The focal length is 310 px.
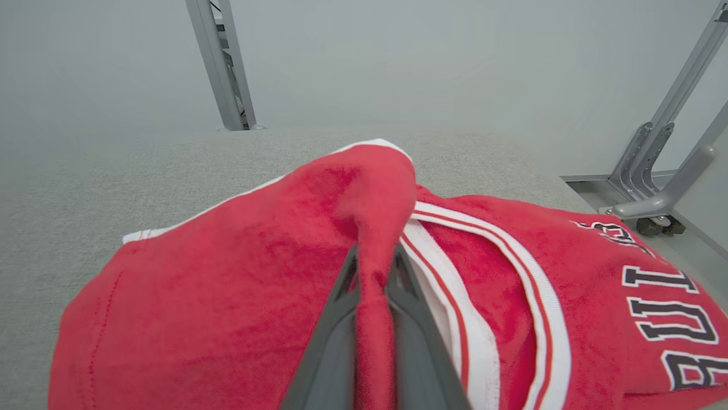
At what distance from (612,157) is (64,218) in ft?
3.49

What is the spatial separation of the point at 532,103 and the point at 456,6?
0.27m

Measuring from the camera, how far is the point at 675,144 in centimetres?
74.9

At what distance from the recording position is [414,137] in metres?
0.42

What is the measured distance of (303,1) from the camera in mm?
559

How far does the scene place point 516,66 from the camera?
25.51 inches

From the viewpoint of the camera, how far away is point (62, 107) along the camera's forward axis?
60.1 centimetres

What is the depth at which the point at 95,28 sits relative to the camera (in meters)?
0.54

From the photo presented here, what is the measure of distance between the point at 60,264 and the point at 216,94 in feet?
1.58

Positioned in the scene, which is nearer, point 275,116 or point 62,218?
point 62,218

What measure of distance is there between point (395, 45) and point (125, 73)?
1.646 ft

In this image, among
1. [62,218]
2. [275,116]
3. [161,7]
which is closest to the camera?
[62,218]

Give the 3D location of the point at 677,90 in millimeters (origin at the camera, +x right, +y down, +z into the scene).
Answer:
(718, -264, 685)

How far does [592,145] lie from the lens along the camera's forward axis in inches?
30.43

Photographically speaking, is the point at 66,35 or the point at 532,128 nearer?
the point at 66,35

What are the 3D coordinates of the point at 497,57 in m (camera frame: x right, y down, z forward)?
(0.268, -0.296, 0.637)

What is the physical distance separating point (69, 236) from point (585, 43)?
86.0cm

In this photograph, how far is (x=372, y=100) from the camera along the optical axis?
26.44 inches

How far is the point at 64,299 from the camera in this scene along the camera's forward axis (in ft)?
0.65

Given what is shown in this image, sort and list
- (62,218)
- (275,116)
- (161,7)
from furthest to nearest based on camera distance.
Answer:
1. (275,116)
2. (161,7)
3. (62,218)

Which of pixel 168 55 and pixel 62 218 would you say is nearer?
pixel 62 218

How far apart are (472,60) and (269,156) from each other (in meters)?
0.49

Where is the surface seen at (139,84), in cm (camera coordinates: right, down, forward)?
(-42.0, -22.5, 59.9)
